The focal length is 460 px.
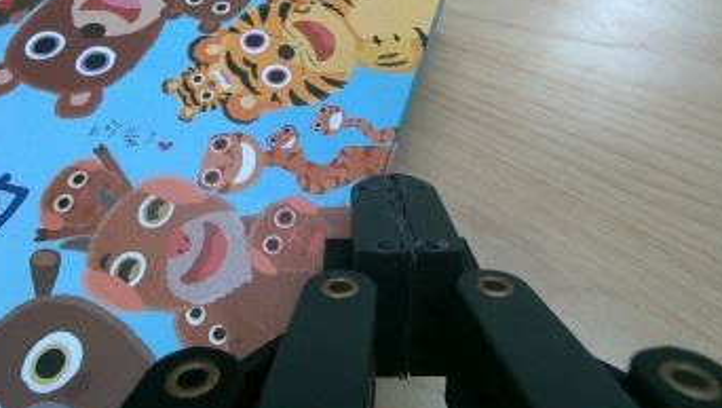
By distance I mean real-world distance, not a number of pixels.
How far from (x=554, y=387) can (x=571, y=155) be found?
0.107 meters

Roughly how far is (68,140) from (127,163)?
0.069ft

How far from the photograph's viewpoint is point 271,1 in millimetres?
157

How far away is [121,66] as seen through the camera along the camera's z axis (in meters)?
0.139

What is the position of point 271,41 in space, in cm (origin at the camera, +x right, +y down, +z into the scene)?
(-2.9, -5.2, 14.5)

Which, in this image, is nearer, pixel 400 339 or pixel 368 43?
pixel 400 339

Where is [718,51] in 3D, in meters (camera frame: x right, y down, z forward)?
(0.126, -0.054, 0.161)

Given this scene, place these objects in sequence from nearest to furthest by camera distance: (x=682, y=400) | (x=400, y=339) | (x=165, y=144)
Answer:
1. (x=682, y=400)
2. (x=400, y=339)
3. (x=165, y=144)

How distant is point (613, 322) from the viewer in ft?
0.393

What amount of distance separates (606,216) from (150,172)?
0.411 ft

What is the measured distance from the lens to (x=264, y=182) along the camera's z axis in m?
0.110

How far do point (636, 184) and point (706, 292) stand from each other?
34 millimetres

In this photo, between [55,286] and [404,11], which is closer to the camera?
[55,286]

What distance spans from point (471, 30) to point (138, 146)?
0.391 feet

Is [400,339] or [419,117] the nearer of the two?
[400,339]

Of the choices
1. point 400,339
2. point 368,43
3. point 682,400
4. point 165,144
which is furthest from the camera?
point 368,43

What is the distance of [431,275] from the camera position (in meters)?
0.076

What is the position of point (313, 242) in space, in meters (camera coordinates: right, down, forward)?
(-0.010, 0.008, 0.099)

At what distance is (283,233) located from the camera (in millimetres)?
101

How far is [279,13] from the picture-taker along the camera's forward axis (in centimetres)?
15.3

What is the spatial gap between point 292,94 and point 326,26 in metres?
0.033

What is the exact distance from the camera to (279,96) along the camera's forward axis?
0.427 ft

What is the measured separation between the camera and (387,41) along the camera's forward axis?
0.143 m
